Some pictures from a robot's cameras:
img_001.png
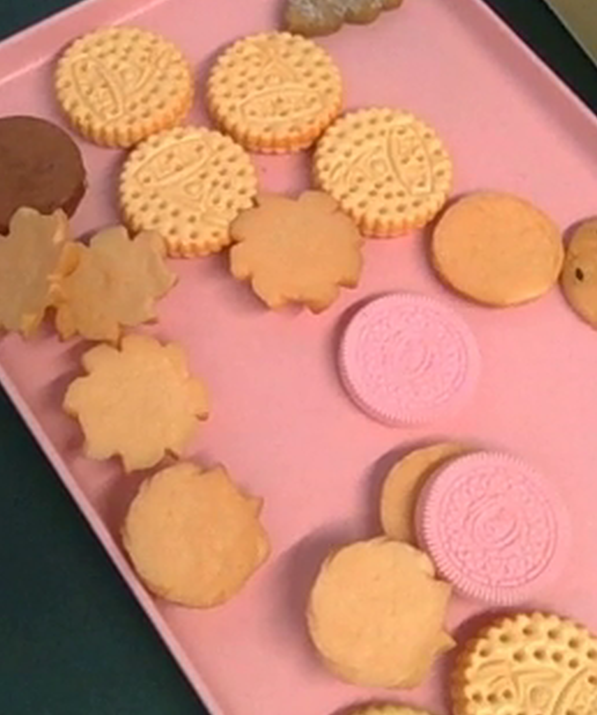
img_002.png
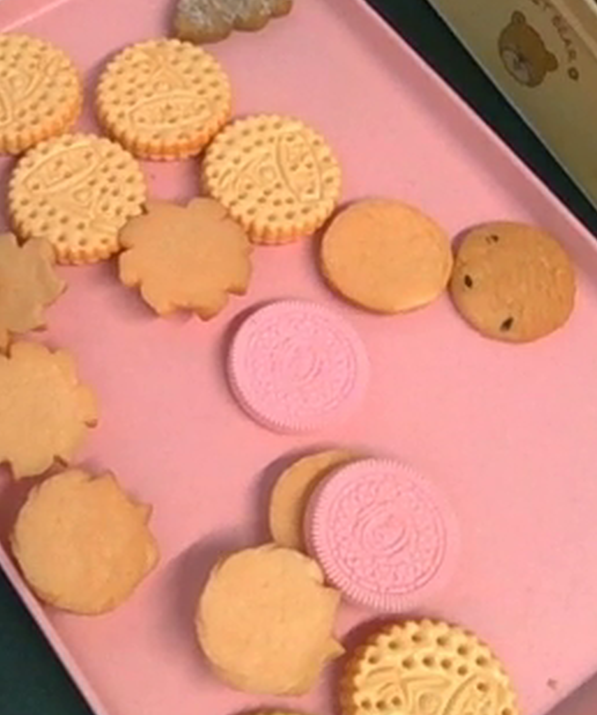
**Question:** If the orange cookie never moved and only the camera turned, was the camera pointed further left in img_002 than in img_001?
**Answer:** no

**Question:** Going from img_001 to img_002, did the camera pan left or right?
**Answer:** right

